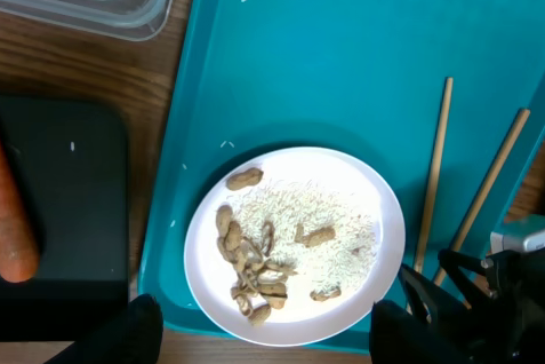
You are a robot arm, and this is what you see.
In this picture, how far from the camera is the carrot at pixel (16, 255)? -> ~26.7 cm
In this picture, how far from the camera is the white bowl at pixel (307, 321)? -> ~35.0 cm
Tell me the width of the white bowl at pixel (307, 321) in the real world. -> ~18.9 cm
